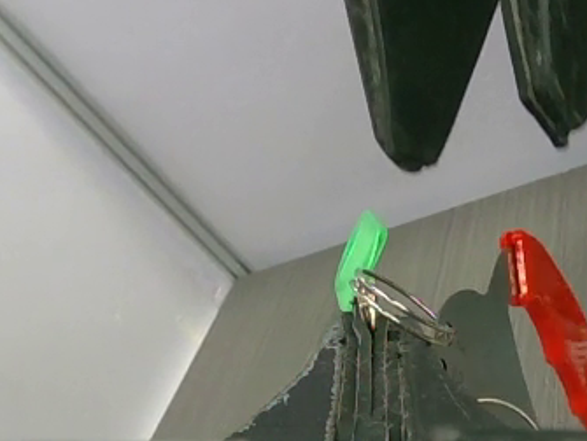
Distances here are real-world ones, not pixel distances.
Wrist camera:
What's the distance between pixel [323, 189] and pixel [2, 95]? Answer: approximately 0.423 m
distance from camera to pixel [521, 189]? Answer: approximately 0.792 m
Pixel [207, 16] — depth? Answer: approximately 0.841 m
